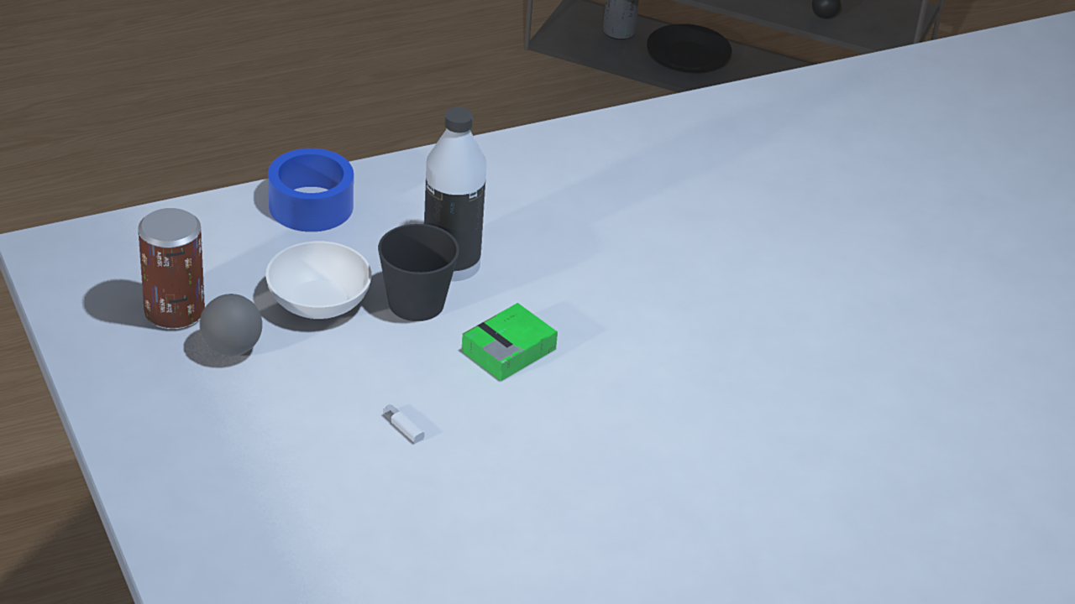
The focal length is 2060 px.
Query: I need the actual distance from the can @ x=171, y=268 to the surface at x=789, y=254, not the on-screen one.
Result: 2.4 ft
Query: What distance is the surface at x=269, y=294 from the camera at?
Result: 7.5 ft
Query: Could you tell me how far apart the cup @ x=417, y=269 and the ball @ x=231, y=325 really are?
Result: 0.8 ft
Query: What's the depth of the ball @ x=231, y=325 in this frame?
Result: 7.1 ft
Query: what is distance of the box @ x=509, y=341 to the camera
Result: 7.3 ft
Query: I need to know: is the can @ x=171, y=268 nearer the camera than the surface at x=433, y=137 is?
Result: Yes
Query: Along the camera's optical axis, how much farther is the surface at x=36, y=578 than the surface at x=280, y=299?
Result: 2.3 ft
